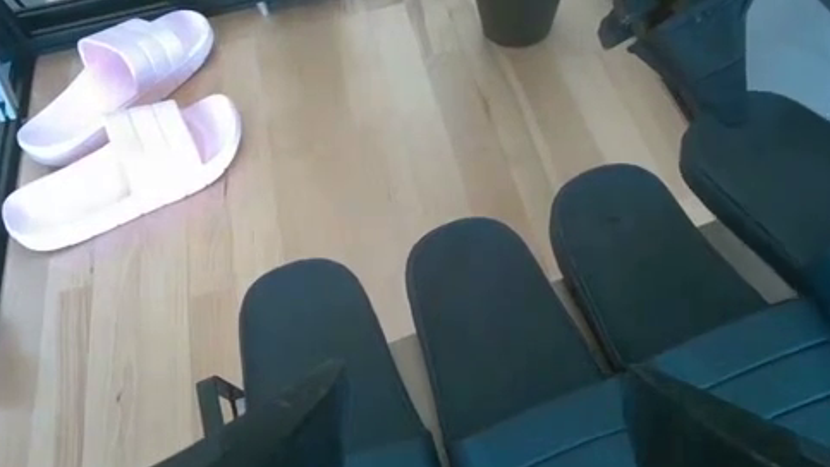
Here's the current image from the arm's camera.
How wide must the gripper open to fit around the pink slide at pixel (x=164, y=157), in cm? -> Around 8.9 centimeters across.
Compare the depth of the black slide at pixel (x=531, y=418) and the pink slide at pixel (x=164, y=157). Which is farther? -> the pink slide
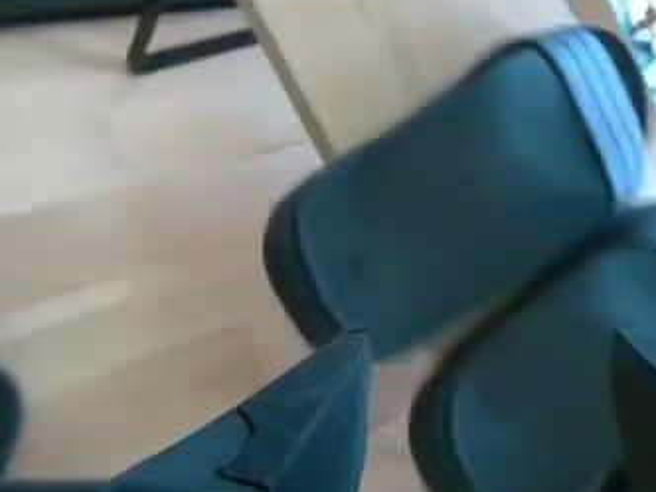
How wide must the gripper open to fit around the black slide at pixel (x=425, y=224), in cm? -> Around 8.3 centimeters across.
